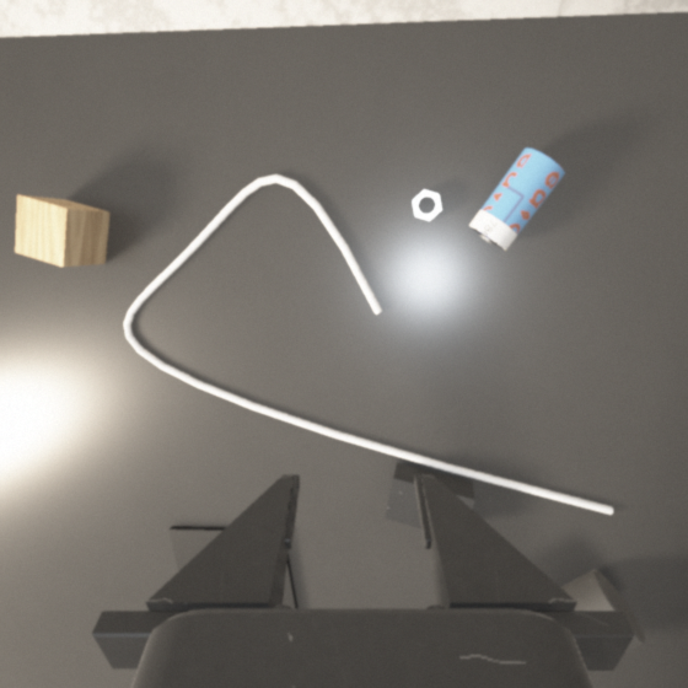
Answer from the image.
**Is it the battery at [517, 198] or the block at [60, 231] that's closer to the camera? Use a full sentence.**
Between the block at [60, 231] and the battery at [517, 198], the nearer to the camera turns out to be the battery.

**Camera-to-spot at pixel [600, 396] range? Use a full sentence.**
Relative to the camera, the spot at pixel [600, 396] sits at a depth of 281mm.

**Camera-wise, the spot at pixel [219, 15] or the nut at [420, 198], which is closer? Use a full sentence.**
Checking the spot at pixel [219, 15] against the nut at [420, 198], the one with less depth is the nut at [420, 198].

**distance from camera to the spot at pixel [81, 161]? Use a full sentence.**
The range from the camera to the spot at pixel [81, 161] is 326mm.

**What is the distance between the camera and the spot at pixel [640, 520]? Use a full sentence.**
The depth of the spot at pixel [640, 520] is 293mm.

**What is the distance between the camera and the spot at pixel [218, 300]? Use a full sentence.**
The distance from the camera to the spot at pixel [218, 300] comes out to 326mm.

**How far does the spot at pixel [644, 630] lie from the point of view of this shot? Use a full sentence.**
From where the picture was taken, the spot at pixel [644, 630] is about 309mm away.

